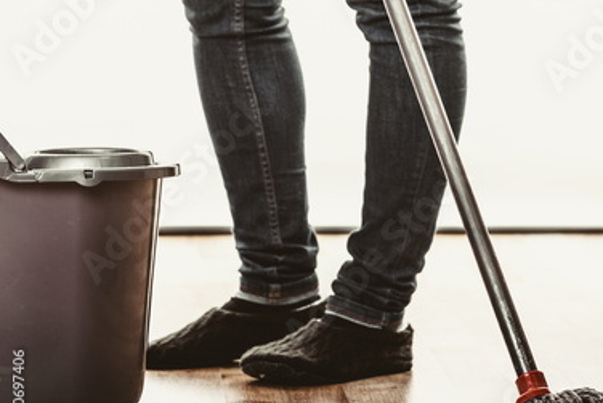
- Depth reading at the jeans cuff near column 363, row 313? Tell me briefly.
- The depth is 9.2 feet.
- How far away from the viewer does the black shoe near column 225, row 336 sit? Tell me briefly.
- 9.4 feet from the camera.
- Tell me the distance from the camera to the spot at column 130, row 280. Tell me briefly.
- It's about 8.4 feet away.
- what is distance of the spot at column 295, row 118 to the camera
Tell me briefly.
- I'd estimate 9.4 feet.
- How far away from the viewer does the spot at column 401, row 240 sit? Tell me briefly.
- It's about 9.1 feet away.
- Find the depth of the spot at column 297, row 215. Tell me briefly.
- Around 9.5 feet.
